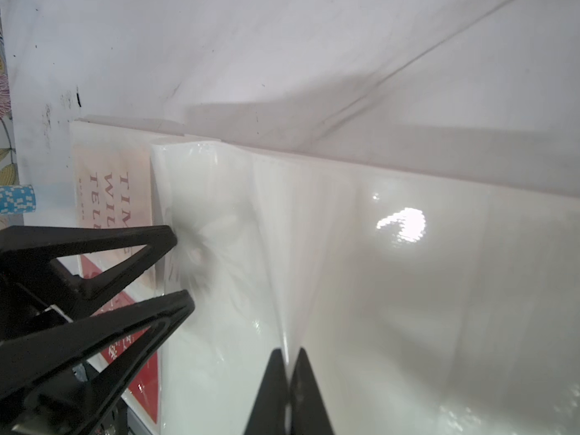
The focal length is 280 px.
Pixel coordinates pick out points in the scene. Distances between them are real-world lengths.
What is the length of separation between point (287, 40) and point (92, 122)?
0.224m

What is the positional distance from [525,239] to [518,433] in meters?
0.062

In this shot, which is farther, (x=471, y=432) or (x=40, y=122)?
(x=40, y=122)

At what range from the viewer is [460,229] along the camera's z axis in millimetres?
92

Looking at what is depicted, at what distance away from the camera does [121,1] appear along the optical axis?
200mm

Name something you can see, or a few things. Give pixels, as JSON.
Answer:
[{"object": "translucent sleeve page", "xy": [272, 248]}]

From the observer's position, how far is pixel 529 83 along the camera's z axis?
81 millimetres

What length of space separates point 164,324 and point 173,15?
168mm

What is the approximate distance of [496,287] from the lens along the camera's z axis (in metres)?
0.090

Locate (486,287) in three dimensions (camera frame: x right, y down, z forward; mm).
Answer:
(63, 21, 91)

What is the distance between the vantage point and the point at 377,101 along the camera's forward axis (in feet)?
0.345

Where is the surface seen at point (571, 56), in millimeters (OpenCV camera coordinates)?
(77, -41, 76)

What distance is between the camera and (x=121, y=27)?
205 millimetres

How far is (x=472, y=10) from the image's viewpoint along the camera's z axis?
8.6 centimetres

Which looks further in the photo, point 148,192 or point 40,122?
point 40,122

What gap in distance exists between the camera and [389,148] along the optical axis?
0.105 metres

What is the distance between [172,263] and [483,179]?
16.8cm

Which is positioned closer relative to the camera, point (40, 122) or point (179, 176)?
point (179, 176)
